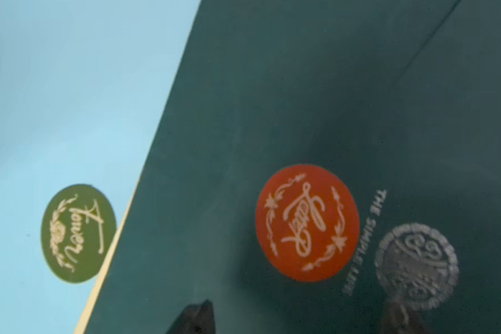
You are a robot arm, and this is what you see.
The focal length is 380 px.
<question>Suppose the green seal @ (78, 232) gets towed away from the silver stamp. Which side of the green seal @ (78, 232) is at the front, right or left?</question>
<answer>left</answer>
<question>If each half of the frame held a separate inventory, which half's inventory, left or right, would contain the silver stamp?</question>
<answer>right</answer>
<question>A guess about which side of the green seal @ (78, 232) the orange seal @ (306, 222) is on turned out correct. Which side was guessed, left or right?</question>
<answer>right</answer>
